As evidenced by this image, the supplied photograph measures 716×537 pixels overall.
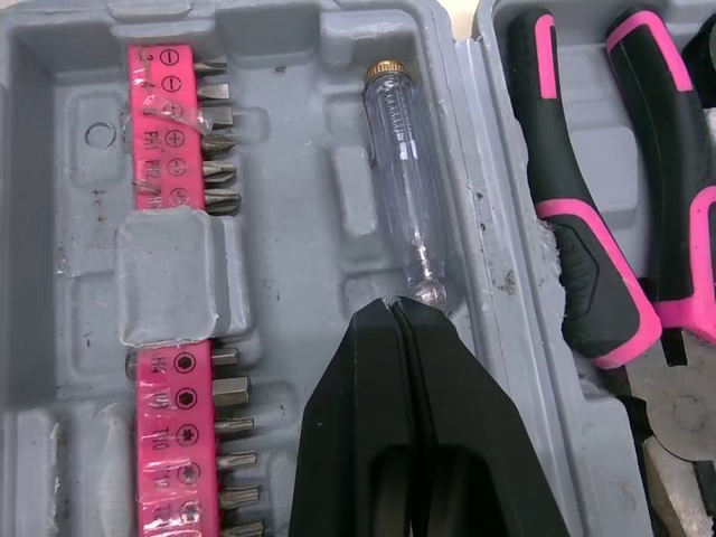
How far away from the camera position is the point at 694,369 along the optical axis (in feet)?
0.345

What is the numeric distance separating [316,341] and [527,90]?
0.087 metres

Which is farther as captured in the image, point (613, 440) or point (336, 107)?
point (336, 107)

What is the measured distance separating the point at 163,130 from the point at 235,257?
3.7 centimetres

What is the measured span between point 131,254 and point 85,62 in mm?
61

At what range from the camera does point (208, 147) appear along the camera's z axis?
111 mm

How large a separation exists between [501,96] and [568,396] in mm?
76

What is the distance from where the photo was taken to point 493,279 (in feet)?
0.334

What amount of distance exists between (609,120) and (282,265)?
0.107 m

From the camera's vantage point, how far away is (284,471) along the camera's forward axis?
10.0cm

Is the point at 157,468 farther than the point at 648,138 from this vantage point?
No

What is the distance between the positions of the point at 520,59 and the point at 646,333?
79mm

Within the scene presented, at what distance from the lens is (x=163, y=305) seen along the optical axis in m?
0.098

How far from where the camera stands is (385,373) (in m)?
0.067

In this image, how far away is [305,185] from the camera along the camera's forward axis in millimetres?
120

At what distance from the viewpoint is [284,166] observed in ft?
0.398

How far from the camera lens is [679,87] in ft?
0.386

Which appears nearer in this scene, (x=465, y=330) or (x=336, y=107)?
(x=465, y=330)

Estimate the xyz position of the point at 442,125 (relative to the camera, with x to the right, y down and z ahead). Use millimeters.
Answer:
(21, -36, 109)

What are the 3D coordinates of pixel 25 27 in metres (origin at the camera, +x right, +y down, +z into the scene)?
(-0.083, -0.060, 0.107)

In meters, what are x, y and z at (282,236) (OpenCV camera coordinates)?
(-0.021, -0.009, 0.117)
